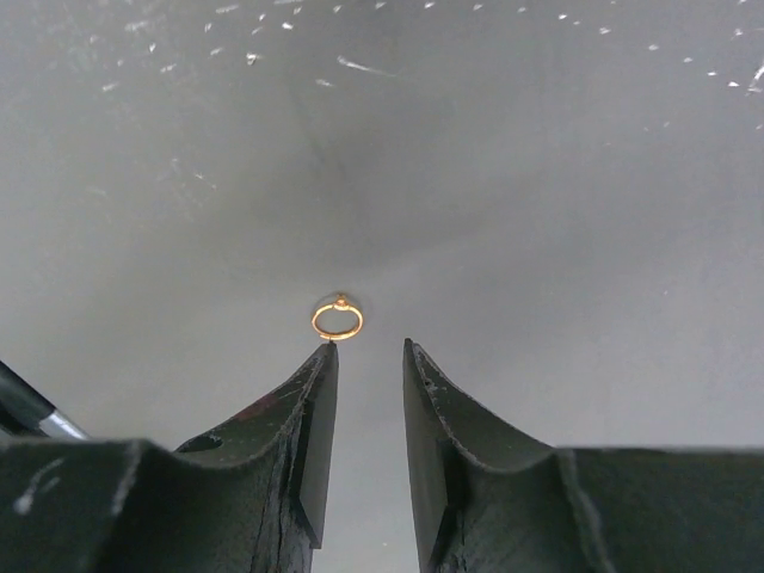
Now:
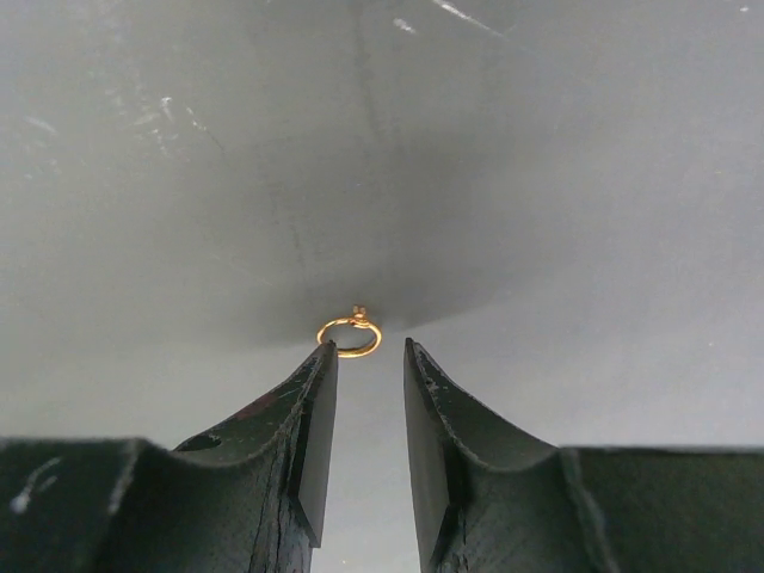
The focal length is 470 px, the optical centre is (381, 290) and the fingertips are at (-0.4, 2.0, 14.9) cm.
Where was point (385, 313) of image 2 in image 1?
[364, 298]
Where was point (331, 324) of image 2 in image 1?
[320, 310]
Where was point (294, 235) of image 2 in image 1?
[278, 243]
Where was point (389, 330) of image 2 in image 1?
[369, 313]
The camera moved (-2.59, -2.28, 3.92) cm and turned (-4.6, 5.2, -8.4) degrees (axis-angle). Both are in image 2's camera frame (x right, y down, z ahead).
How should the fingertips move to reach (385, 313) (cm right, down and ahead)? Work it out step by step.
In image 1: (364, 298)
Lens distortion: small
Corrected for the turn = (364, 298) rotated by (4.6, -5.2, 8.4) degrees = (323, 255)
Parallax in x = 323 - 385 = -62 px
Pixels from centre = 323 - 381 = -58 px
Depth = (focal length * move right - pixels from centre * move ahead) / parallax = (470 * (-2.59) - (-58) * 3.92) / (-62) = (-1217.3 - (-227.36)) / (-62) = -989.94 / (-62) = 16.0 cm
Right of the camera = (x - centre x) * depth / focal length = (385 - 381) * 16.0 / 470 = 0.1 cm
Down from the camera = (y - centre y) * depth / focal length = (313 - 290) * 16.0 / 470 = 0.8 cm
Offset = (right, down, depth) - fingertips = (0.1, 0.8, 16.0) - (-0.4, 2.0, 14.9) = (0.5, -1.2, 1.1) cm
Is that point where the fingertips would close? no
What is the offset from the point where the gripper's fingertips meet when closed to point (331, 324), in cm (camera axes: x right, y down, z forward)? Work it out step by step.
In image 1: (320, 310)
Lens distortion: small
Corrected for the turn = (320, 310) rotated by (4.6, -5.2, 8.4) degrees = (277, 260)
Parallax in y = 260 - 324 = -64 px
Pixels from centre = 260 - 290 = -30 px
Depth = (focal length * move down - pixels from centre * move ahead) / parallax = (470 * (-2.28) - (-30) * 3.92) / (-64) = (-1071.6 - (-117.6)) / (-64) = -954 / (-64) = 14.9 cm
Right of the camera = (x - centre x) * depth / focal length = (331 - 381) * 14.9 / 470 = -1.6 cm
Down from the camera = (y - centre y) * depth / focal length = (324 - 290) * 14.9 / 470 = 1.1 cm
Offset = (right, down, depth) - fingertips = (-1.6, 1.1, 14.9) - (-0.4, 2.0, 14.9) = (-1.2, -0.9, 0.0) cm
Is that point where the fingertips would close? maybe
